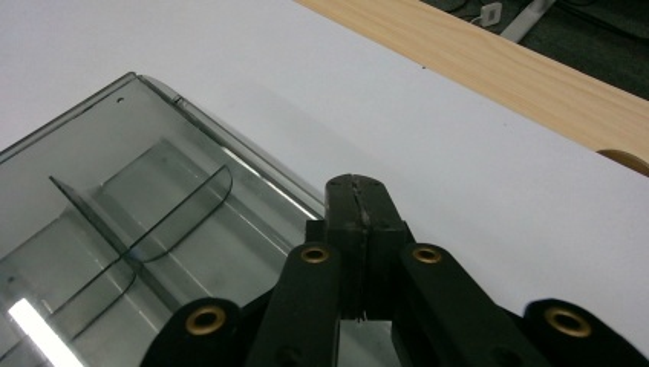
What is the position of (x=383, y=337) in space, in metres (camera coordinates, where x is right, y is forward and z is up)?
(0.027, 0.148, -0.069)

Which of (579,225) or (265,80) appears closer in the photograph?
(579,225)

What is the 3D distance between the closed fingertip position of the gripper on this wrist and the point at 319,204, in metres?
0.07

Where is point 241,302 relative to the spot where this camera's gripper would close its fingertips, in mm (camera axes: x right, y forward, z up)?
(-47, 42, -49)

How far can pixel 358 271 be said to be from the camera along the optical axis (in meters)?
0.08

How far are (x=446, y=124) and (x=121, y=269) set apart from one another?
19.8 cm

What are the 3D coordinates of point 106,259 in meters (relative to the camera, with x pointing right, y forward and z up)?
(-0.108, 0.164, -0.038)

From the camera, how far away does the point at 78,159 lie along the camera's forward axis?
19.3 cm

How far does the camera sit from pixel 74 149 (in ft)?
0.65

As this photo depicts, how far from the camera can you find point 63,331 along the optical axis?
148 mm

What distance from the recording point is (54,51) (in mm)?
239

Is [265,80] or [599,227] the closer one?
[599,227]

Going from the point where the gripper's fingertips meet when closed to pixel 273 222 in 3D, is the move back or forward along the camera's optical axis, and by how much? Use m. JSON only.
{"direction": "forward", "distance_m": 0.062}

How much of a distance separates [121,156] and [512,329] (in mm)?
209

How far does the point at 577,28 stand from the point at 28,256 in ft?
5.41

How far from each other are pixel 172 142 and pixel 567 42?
58.30 inches

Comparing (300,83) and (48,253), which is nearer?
(48,253)

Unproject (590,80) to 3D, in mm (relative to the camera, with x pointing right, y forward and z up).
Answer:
(208, 258, 80)

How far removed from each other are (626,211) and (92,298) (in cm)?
27.6

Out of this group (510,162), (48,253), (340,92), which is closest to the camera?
(48,253)

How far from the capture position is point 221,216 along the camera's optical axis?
0.577ft

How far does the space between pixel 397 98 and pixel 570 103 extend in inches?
5.47

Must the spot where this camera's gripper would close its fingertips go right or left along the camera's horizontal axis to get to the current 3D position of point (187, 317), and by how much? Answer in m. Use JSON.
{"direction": "left", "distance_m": 0.032}

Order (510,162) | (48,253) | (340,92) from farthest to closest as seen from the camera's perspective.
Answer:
(340,92), (510,162), (48,253)

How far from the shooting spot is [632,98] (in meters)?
0.25

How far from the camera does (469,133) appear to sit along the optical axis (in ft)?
0.67

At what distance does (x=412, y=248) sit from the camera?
74 millimetres
